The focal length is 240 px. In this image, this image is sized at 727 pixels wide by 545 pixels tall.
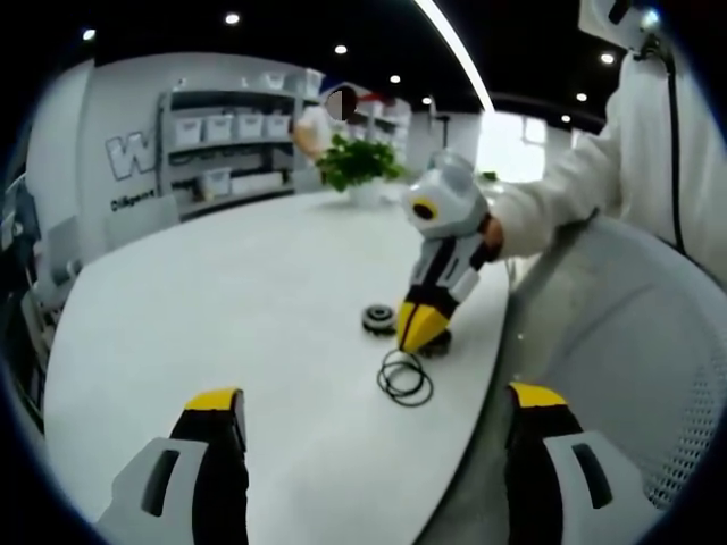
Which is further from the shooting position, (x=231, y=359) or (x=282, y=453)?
(x=231, y=359)

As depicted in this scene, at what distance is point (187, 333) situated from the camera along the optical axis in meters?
0.246

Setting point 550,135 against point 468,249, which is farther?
point 550,135

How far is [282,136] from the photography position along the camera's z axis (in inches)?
80.99

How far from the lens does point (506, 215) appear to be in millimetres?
240

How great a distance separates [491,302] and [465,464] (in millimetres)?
253

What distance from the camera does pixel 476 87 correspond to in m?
2.832

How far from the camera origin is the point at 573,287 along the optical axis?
221 mm

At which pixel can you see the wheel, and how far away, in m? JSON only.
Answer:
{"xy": [378, 319], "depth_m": 0.272}

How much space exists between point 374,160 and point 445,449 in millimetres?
903

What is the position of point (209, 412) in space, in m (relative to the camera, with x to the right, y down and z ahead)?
(-0.063, 0.053, 0.069)

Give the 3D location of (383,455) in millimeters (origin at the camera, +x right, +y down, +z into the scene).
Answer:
(10, 132, 145)

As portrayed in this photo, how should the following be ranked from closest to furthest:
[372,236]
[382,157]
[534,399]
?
[534,399] → [372,236] → [382,157]

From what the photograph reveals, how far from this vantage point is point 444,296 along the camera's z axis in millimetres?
214

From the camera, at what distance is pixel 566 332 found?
194mm

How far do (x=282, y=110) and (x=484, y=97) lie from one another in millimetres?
3539

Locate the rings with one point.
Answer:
(406,378)

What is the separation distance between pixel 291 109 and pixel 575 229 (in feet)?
9.828

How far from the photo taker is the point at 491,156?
410.0 centimetres
